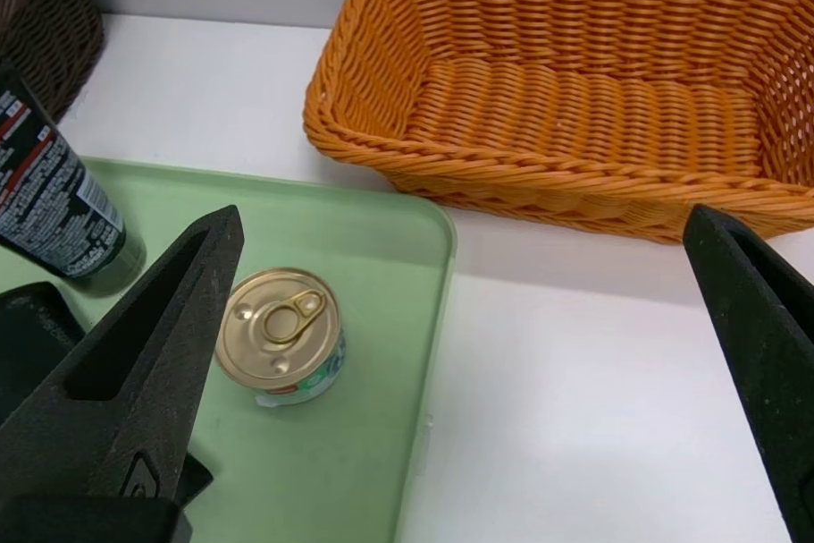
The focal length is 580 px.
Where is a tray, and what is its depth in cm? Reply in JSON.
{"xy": [309, 461], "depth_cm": 28.9}
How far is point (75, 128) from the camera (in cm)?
43.1
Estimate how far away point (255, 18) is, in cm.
47.9
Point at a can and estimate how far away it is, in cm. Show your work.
Pixel: (281, 344)
Endpoints: (264, 270), (291, 405)
Span in the image = √((291 − 264)² + (405 − 270)²) = 138 px
Physical span ≈ 7.0 cm
Distance = focal length × physical span / span in the image = 580 × 7.0 / 138 = 29.4 cm
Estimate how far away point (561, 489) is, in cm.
27.5
